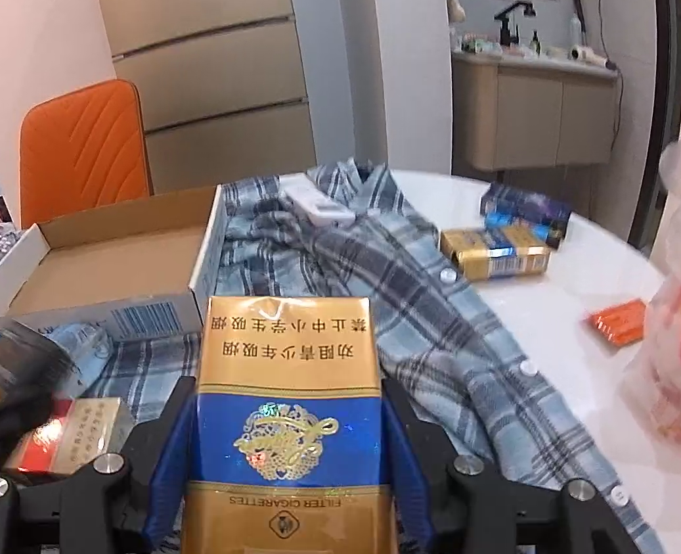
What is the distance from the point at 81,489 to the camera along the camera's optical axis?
56 millimetres

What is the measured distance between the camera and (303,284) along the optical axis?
1.036ft

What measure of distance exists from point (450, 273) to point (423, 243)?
0.04 meters

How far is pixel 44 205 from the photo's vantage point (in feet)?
2.20

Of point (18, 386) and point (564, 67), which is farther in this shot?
point (564, 67)

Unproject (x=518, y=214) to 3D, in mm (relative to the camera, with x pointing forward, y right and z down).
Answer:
(380, 183, -63)

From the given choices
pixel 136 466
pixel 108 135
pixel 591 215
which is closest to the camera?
pixel 136 466

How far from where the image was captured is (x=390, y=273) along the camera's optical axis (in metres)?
0.28

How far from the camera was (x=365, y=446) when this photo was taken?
9.2 centimetres

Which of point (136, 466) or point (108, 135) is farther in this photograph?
point (108, 135)

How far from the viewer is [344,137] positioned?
67.43 inches

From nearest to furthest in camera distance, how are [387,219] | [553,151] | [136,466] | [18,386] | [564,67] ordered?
[136,466]
[18,386]
[387,219]
[564,67]
[553,151]

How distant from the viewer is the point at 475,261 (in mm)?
303

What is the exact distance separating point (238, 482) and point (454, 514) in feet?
0.16

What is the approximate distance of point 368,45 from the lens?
1194mm

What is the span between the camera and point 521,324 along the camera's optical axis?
0.27 meters

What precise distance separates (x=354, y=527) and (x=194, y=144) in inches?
45.69

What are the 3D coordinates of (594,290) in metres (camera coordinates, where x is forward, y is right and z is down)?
(0.295, 0.219, 0.011)

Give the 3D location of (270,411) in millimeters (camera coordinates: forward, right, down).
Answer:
(94, -17, 33)

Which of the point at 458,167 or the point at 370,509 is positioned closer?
the point at 370,509

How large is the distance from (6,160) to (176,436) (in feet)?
6.68

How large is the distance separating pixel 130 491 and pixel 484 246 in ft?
0.99

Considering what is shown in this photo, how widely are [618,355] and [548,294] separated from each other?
7.9cm
